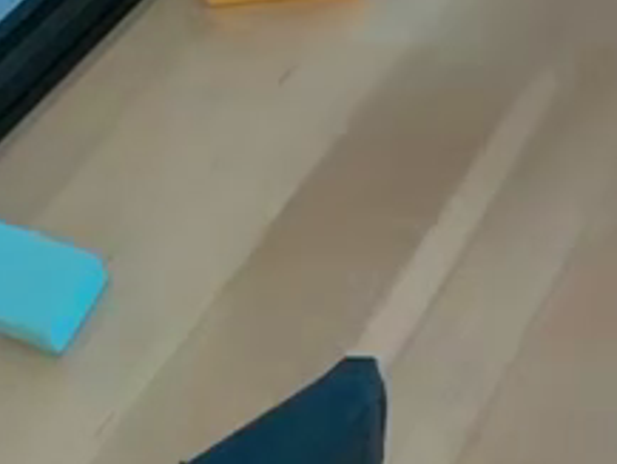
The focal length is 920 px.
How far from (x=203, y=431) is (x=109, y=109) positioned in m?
0.13

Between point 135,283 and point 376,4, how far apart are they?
147 millimetres

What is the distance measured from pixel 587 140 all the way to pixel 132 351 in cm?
17.3

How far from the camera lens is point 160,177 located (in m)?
0.33

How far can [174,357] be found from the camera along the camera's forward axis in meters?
0.30

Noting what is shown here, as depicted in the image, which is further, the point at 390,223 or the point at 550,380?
the point at 390,223

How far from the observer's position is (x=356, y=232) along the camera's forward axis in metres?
0.32

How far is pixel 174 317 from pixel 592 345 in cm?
13.3

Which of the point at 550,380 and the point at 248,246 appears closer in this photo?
the point at 550,380

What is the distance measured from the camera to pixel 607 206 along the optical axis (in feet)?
1.03

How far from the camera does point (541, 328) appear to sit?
290mm

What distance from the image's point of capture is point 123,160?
339 mm

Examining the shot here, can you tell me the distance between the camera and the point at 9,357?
0.30 meters

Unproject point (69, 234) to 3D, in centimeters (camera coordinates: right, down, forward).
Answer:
(-7.6, 0.1, 32.4)

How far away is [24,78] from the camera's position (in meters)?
0.35

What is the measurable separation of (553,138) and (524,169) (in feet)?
0.06

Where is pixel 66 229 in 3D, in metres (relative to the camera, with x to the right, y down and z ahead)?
(-0.077, -0.001, 0.325)

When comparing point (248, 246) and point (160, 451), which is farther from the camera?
point (248, 246)

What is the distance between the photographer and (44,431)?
0.944 ft

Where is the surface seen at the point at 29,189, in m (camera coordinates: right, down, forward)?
(-0.091, -0.014, 0.335)

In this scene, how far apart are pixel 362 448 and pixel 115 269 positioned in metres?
0.23

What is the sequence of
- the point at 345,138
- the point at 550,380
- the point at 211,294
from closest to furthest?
the point at 550,380, the point at 211,294, the point at 345,138

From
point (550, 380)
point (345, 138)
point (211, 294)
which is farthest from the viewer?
point (345, 138)
